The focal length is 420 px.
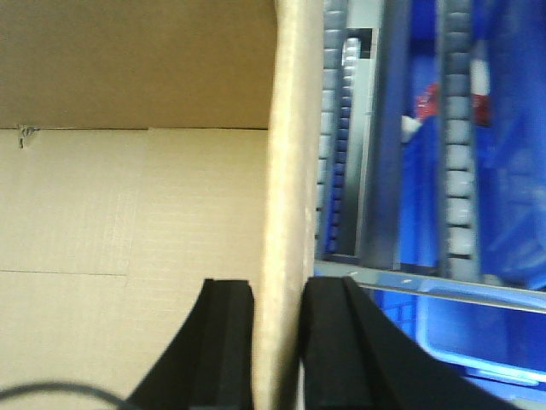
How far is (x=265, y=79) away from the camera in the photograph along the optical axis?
0.833ft

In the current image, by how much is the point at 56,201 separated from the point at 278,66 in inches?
11.49

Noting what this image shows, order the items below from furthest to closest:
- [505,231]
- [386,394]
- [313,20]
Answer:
[505,231] → [313,20] → [386,394]

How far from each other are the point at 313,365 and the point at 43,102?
308mm

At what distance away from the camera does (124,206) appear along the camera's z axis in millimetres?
340

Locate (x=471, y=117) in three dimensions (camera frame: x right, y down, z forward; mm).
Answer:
(238, -86, 509)

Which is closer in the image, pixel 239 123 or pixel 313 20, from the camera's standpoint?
pixel 313 20

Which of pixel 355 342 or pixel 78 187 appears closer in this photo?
pixel 355 342

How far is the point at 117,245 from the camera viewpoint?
0.333m

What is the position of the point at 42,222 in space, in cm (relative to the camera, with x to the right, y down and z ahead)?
(-18.4, 2.7, 34.4)

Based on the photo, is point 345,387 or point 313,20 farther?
point 313,20

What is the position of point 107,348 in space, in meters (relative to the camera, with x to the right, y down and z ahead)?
(-0.120, 0.117, 0.312)

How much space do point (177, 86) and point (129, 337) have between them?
184 mm

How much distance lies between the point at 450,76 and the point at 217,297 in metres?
0.528

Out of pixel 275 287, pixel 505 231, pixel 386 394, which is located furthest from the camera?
pixel 505 231

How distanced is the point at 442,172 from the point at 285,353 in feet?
1.414

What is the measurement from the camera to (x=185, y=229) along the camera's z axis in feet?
1.071

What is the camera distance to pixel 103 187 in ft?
1.135

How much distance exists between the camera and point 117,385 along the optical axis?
0.303m

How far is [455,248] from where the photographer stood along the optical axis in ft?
1.442

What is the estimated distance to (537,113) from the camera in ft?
1.117

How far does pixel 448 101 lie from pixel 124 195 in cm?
40.0

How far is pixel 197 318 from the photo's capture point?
0.321ft
